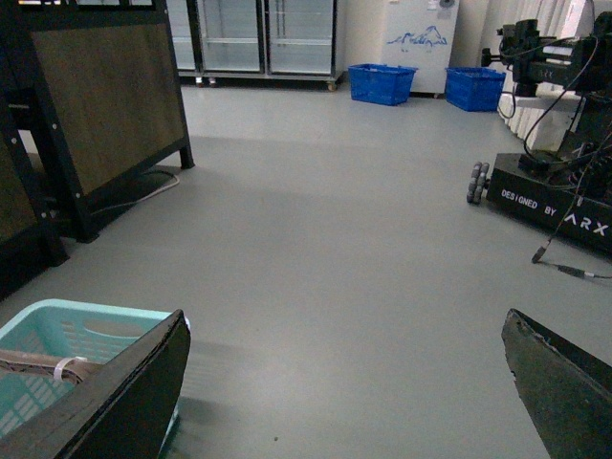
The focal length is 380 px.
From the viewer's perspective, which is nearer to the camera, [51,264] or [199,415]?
[199,415]

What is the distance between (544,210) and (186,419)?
43.61 inches

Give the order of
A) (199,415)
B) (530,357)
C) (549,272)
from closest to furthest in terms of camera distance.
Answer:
(530,357) → (199,415) → (549,272)

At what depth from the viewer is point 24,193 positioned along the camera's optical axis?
94.8 cm

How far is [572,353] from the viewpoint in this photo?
8.0cm

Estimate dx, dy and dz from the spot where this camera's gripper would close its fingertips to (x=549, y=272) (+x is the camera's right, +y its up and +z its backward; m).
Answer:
(0.664, -0.083, -0.944)

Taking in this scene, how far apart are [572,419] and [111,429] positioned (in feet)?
0.296

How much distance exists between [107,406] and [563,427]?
0.091 m

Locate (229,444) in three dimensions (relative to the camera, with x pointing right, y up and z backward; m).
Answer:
(-0.128, -0.352, -0.632)

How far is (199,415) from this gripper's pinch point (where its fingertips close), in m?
0.672

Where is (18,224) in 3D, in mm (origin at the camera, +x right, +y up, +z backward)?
(-718, 25, -940)

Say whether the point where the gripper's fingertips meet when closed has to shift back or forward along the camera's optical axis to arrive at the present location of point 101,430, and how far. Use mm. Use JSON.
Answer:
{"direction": "back", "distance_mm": 32}

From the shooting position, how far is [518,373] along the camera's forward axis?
0.089 meters

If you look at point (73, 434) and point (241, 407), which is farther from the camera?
point (241, 407)

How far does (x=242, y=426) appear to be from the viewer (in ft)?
2.153

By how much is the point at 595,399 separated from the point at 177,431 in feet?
2.293

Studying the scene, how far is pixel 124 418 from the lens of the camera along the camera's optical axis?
7.3cm

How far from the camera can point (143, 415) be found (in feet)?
0.259

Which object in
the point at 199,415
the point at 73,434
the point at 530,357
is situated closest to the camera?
the point at 73,434

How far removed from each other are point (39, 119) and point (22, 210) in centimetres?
23.8

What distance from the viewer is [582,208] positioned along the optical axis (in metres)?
1.048

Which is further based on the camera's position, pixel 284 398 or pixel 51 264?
pixel 51 264

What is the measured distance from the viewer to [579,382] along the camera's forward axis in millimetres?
74

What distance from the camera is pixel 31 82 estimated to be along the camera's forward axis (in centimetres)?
92.2

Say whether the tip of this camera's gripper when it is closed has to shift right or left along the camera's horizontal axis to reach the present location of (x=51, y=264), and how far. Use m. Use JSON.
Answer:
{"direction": "left", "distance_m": 0.734}

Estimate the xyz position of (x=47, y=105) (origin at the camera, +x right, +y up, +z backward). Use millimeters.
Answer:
(-658, 326, -957)
